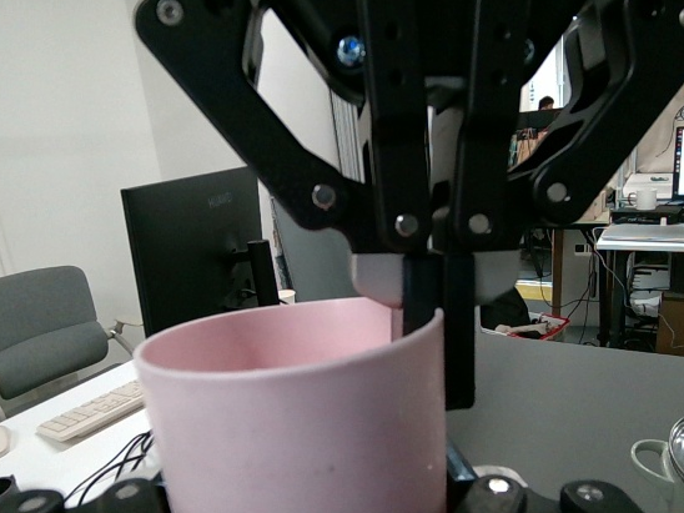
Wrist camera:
What is the distance between the camera and pixel (25, 457)? (in feet) A rough figure will do. Number only.
Answer: 3
Pixel (25, 457) from pixel (44, 308), distance? (in feet) A rough figure will do. Number only.
Answer: 4
How far from the camera would you say pixel (44, 308) is? (in feet) A rough figure will do. Number only.
Answer: 6
Which one is farther, camera-wise: pixel (571, 16) or pixel (120, 36)?
Answer: pixel (120, 36)
Let me check the distance from pixel (80, 355) to pixel (76, 176). (in feet) A rough figure will do. Number only.
Answer: 3
Say whether pixel (76, 176) sits closer to the lens than pixel (504, 64) does. (yes/no)
Answer: no
